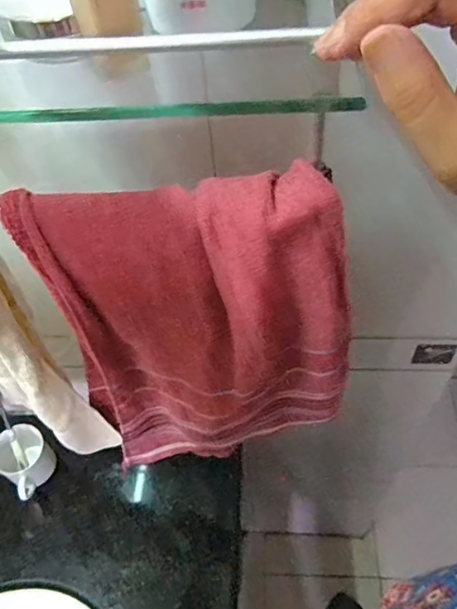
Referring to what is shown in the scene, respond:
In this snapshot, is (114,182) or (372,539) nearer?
(114,182)

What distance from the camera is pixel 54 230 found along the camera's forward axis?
1.148 ft

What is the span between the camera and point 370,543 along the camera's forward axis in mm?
1445

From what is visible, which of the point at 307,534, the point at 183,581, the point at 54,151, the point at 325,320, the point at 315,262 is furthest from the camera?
the point at 307,534

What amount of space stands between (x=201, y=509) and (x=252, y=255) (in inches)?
22.33

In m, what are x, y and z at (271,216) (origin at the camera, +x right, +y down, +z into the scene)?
(0.026, -0.054, 0.315)

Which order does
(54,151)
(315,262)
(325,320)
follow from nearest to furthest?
(315,262) < (325,320) < (54,151)

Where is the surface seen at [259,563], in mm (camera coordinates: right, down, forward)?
(84, 706, 1393)

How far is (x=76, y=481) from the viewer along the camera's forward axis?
0.816 metres

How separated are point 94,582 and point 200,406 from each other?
414mm

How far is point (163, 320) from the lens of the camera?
1.398 feet

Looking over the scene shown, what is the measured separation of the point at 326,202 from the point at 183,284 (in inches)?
5.01

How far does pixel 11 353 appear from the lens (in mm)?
451

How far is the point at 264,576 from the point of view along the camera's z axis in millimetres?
1384

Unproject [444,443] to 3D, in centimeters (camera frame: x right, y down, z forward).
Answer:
(64.5, 41.6, 152.9)

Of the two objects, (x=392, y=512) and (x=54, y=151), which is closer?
(x=54, y=151)

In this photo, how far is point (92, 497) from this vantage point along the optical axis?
0.799 metres

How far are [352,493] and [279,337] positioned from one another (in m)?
1.220

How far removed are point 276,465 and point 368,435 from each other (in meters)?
0.292

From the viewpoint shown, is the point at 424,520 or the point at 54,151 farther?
the point at 424,520

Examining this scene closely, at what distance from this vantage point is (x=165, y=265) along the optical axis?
0.373m

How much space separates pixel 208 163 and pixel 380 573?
1365 mm

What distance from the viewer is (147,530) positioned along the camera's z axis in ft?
2.461
